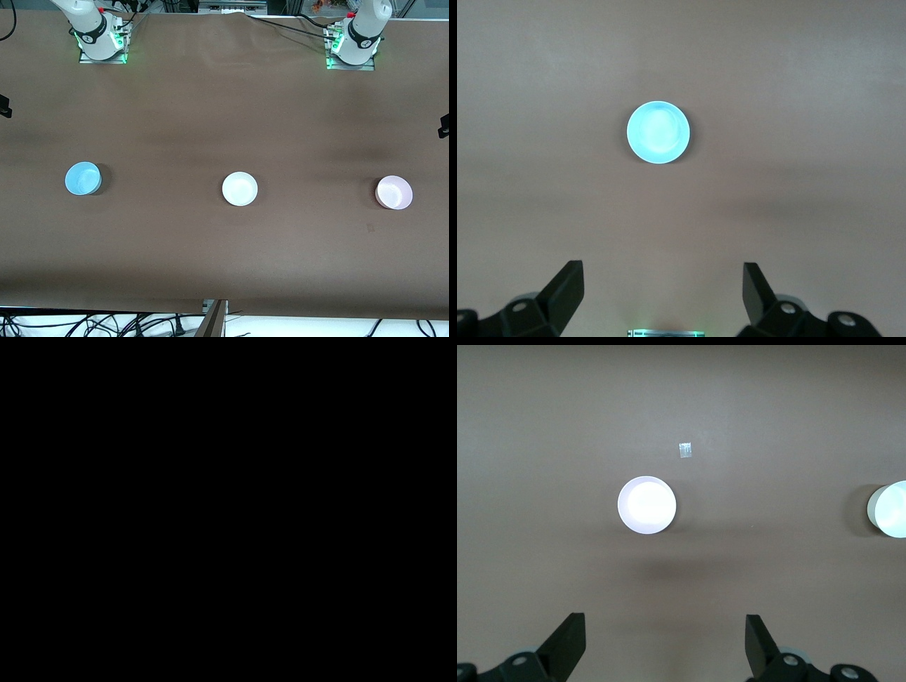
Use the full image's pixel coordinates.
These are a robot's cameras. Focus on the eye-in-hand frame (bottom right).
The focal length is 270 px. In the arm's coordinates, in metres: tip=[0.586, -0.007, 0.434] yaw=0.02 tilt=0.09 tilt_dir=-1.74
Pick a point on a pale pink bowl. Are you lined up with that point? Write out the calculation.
Pale pink bowl: at (646, 504)
Going straight down, the gripper lands at: (682, 509)
Error right in the image ≈ -0.077 m
Error up in the image ≈ 0.012 m
Image right, in the arm's axes = (cos(yaw), sin(yaw)) = (cos(0.02), sin(0.02)) = (1.000, 0.020)
Image up, in the arm's axes = (-sin(yaw), cos(yaw)) = (-0.020, 1.000)
Move = error right * image right + error up * image up = -0.077 * (1.000, 0.020) + 0.012 * (-0.020, 1.000) = (-0.077, 0.010) m
New position = tip + move = (0.586, -0.007) + (-0.077, 0.010) = (0.509, 0.003) m
Distance to move = sqrt((-0.077)^2 + 0.010^2) = 0.078 m
Lined up (within 0.02 m)? 0.078 >= 0.02, so no
